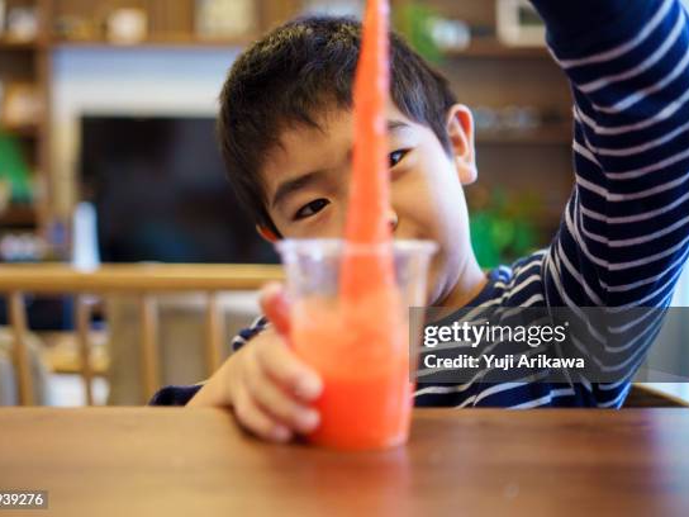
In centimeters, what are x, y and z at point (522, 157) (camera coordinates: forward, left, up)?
(468, -101, 57)

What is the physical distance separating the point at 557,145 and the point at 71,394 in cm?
297

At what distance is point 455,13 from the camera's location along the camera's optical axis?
15.1ft

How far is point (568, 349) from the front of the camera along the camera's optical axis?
725 mm

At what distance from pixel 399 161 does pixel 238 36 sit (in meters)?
3.89

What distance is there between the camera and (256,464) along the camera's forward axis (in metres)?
0.39

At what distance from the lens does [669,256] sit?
68 centimetres

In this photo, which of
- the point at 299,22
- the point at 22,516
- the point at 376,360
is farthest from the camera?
the point at 299,22

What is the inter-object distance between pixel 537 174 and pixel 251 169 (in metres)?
3.97

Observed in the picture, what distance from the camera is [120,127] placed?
459cm

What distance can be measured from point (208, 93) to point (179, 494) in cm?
450

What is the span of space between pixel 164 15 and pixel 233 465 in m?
4.56

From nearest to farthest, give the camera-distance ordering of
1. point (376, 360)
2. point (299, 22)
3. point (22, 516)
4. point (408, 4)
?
point (22, 516) → point (376, 360) → point (299, 22) → point (408, 4)

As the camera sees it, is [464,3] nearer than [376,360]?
No

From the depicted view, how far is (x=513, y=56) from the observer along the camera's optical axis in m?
4.60

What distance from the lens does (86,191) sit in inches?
182

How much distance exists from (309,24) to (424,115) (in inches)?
6.7

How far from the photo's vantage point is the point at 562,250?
0.77 metres

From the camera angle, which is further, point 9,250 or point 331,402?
point 9,250

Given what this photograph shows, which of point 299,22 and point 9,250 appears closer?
point 299,22

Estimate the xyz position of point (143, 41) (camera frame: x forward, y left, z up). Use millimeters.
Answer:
(4450, 1083, 1172)

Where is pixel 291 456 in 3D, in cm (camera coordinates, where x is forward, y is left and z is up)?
(41, 3, -10)

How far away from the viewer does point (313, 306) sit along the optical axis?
41 cm
